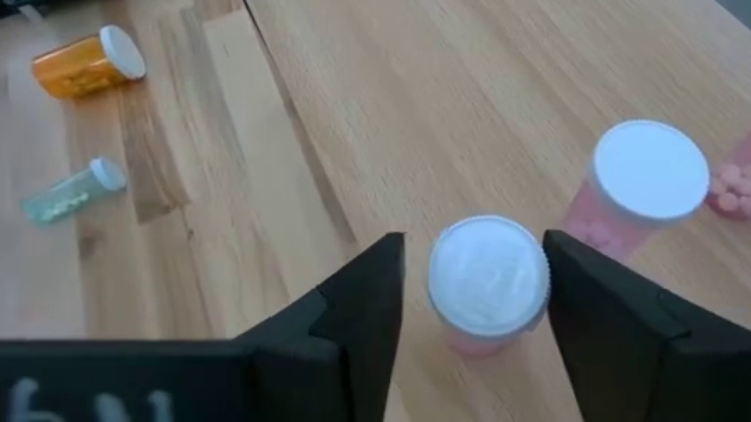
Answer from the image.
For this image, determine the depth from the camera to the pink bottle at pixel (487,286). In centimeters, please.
9.2
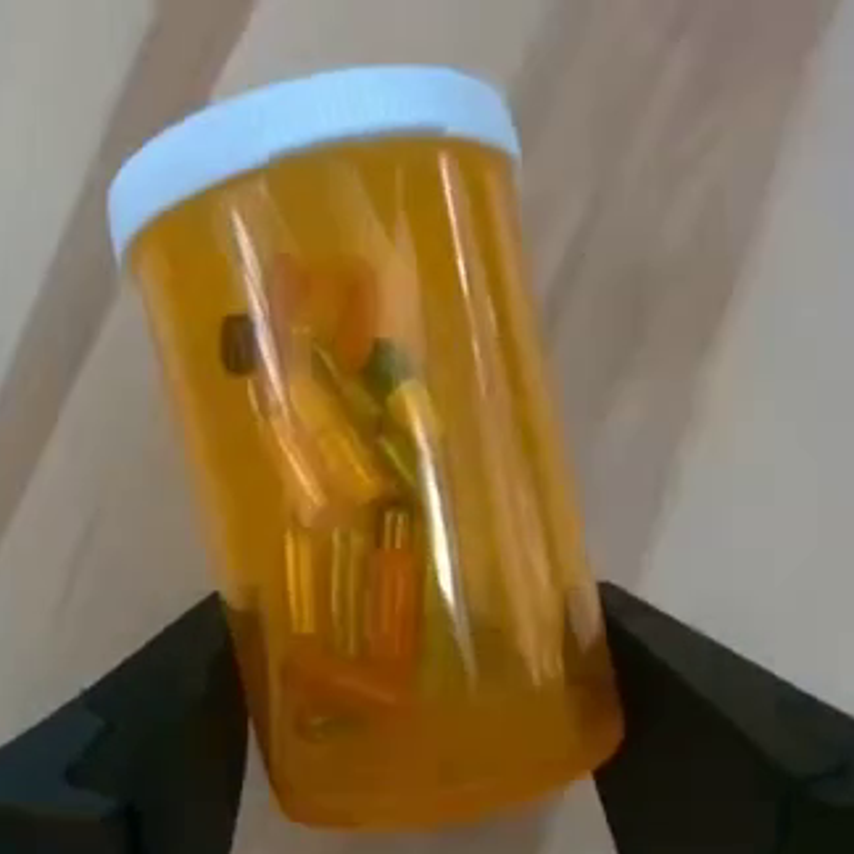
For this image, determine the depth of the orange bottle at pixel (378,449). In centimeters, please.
8.0
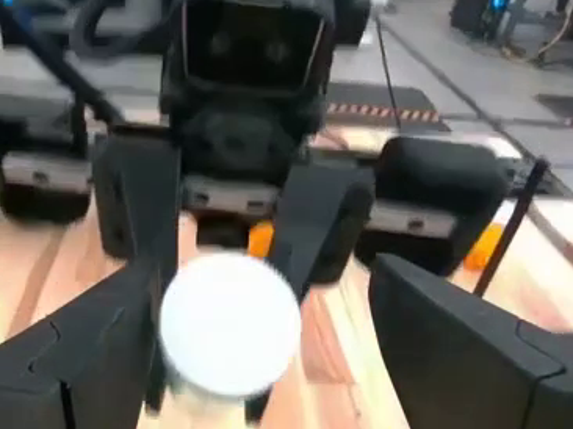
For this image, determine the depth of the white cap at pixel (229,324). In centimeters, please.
9.3
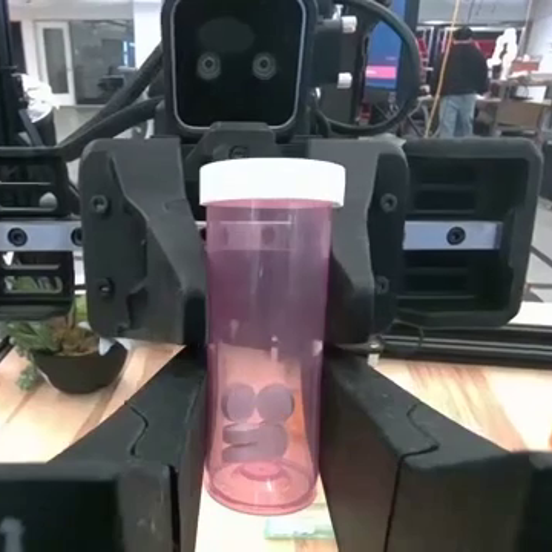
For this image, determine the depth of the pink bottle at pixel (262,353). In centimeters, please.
8.9
